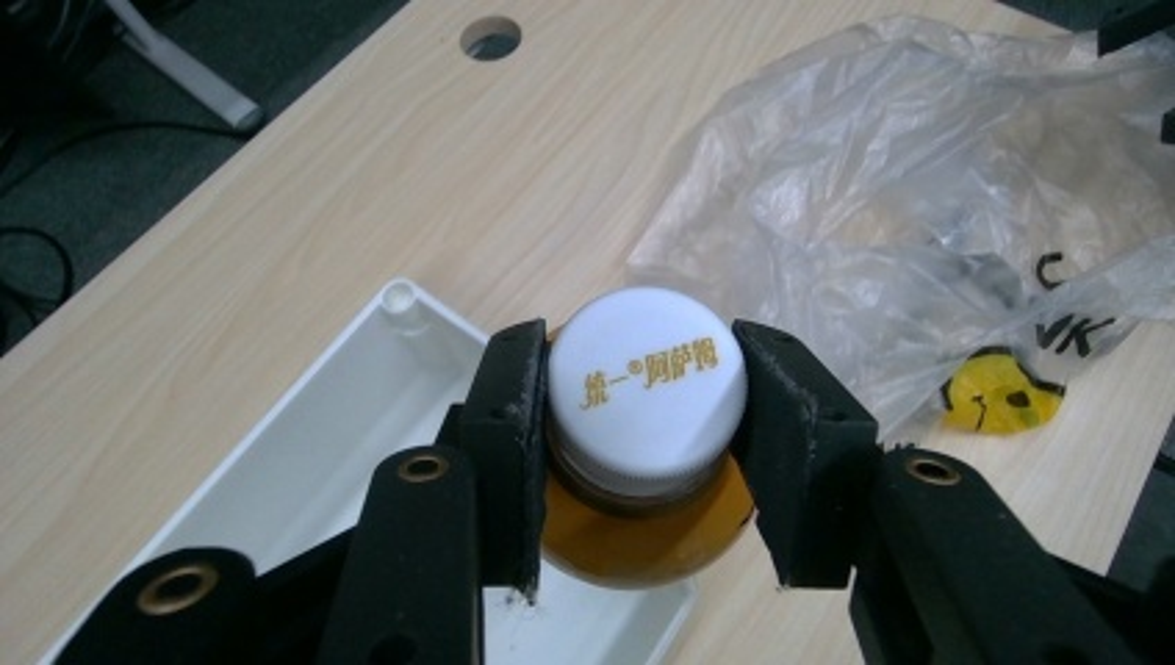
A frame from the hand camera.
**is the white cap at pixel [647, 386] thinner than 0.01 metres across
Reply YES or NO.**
NO

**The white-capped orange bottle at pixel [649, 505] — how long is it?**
0.05 metres

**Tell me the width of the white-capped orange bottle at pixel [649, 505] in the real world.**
0.03 metres

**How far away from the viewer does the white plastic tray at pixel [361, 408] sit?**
0.33 metres

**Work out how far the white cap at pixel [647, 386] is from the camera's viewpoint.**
0.09 metres

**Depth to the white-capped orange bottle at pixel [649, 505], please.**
0.10 metres

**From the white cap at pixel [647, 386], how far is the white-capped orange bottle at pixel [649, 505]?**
0.02 metres

